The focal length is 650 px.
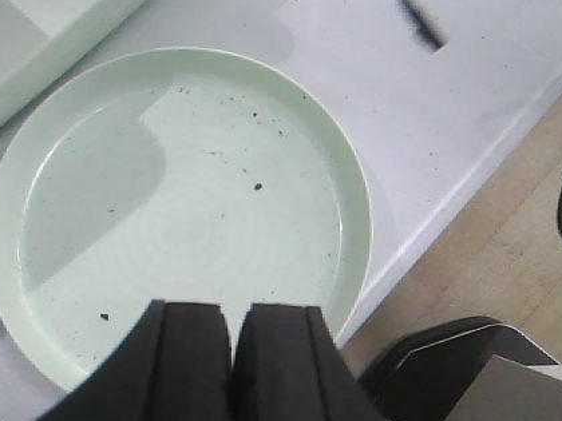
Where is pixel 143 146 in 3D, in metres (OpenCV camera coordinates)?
(-0.071, -0.033, 0.335)

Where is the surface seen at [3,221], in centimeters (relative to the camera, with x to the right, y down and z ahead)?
(-13.4, 0.5, 30.9)

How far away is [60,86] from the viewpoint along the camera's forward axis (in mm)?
337

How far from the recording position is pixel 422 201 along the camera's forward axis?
1.127 feet

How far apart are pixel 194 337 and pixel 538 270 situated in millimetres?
1167

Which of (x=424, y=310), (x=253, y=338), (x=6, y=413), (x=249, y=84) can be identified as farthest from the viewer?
(x=424, y=310)

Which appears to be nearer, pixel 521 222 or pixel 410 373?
pixel 410 373

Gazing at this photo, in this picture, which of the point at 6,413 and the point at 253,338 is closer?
the point at 253,338

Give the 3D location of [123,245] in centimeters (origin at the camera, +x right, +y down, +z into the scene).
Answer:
(-7.8, 1.7, 32.0)

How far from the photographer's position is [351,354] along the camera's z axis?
1105 mm

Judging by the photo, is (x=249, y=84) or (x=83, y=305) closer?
(x=83, y=305)

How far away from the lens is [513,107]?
1.189 feet

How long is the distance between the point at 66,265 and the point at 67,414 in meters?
0.254

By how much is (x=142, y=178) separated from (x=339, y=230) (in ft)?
0.338

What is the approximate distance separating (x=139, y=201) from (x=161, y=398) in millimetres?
252

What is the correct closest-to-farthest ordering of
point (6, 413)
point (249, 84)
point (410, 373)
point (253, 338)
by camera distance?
point (253, 338)
point (6, 413)
point (249, 84)
point (410, 373)

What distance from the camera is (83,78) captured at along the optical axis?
325 mm

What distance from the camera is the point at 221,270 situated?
32.1 cm

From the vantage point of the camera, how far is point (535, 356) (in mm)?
994

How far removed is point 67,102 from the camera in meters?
0.325

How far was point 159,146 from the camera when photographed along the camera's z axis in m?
0.336

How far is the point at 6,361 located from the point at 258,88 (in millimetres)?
184

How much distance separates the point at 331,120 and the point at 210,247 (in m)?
0.088
